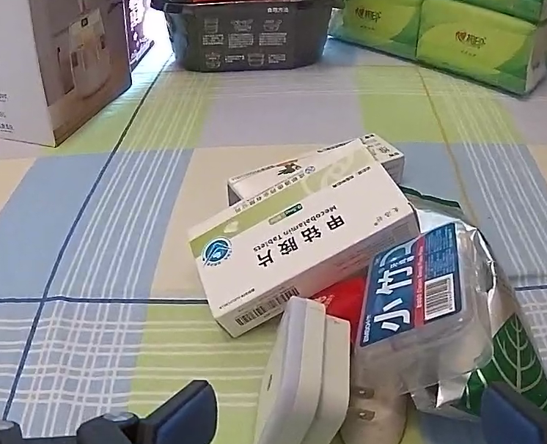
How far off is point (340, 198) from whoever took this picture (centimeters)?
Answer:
29.8 cm
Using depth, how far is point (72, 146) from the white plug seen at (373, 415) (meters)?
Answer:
0.355 m
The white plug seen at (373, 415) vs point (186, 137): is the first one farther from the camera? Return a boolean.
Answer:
False
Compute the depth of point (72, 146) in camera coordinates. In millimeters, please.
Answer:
462 mm
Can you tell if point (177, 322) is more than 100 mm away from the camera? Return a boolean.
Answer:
True
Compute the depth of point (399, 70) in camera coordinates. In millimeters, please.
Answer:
567 mm
